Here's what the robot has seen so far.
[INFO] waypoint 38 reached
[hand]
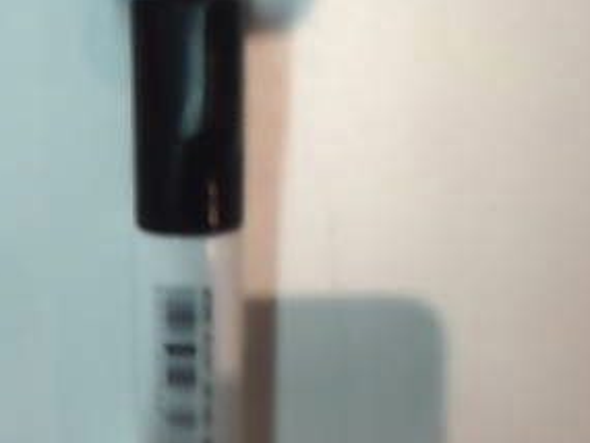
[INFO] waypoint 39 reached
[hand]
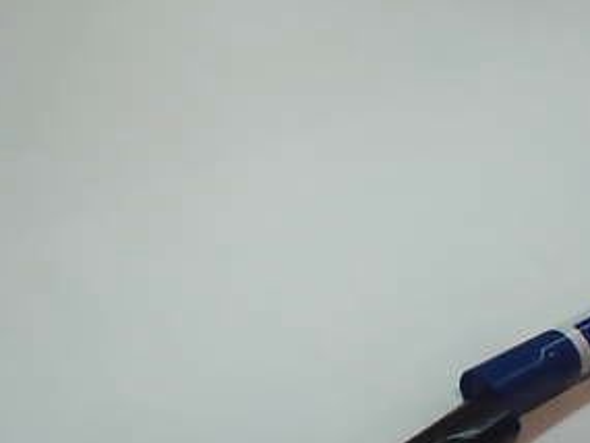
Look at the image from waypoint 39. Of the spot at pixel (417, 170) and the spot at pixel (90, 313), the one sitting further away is the spot at pixel (417, 170).
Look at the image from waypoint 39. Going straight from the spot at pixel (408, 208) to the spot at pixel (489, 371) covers 0.075 meters.
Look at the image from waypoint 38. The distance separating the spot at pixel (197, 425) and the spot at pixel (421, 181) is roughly 0.046 meters.
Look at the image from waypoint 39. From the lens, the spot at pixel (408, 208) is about 0.311 meters away.
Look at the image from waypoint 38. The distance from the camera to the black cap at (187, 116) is 0.119 meters.
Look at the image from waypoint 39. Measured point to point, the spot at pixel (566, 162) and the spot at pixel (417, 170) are 0.055 meters apart.
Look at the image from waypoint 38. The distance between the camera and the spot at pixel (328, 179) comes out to 0.133 meters.
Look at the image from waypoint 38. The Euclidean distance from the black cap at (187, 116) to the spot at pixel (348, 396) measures 0.050 meters.
